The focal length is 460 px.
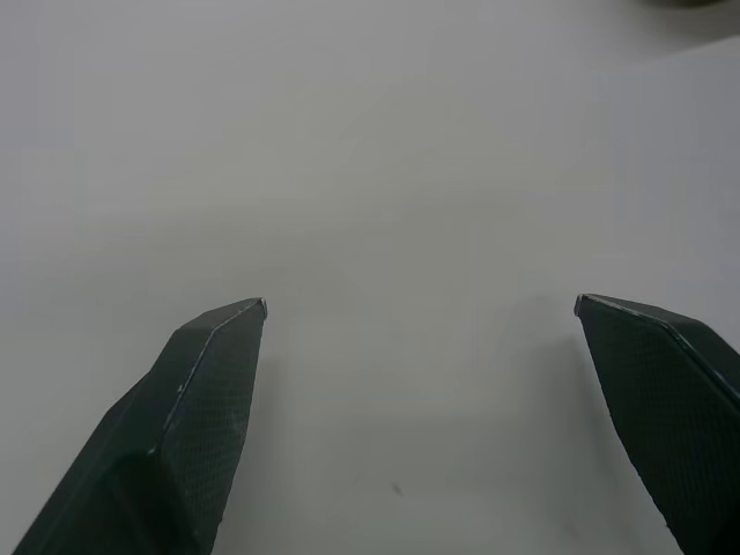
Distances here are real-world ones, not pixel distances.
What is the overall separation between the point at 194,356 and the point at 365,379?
0.05m

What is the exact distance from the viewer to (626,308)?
0.08m

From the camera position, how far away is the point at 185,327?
0.246 ft

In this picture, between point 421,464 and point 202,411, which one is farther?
point 421,464

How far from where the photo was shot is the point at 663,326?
71mm

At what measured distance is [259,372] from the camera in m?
0.10

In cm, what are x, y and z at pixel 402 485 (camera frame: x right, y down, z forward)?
(0.7, 4.2, 9.3)

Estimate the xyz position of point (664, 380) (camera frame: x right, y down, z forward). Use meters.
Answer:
(0.046, 0.016, 0.071)

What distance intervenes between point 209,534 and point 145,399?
23 mm

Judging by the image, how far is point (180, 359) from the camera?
68mm

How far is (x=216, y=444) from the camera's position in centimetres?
7.0

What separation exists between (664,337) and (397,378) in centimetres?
5.4

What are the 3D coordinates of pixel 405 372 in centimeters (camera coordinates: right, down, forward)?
(0.8, 2.2, 10.5)

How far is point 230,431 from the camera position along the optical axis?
0.248ft

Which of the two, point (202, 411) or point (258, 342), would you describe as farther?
point (258, 342)

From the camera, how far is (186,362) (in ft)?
0.22

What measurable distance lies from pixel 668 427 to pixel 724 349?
1.4 cm

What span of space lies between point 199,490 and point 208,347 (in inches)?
0.80

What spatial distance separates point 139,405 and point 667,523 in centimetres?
8.3

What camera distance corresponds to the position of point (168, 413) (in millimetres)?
59
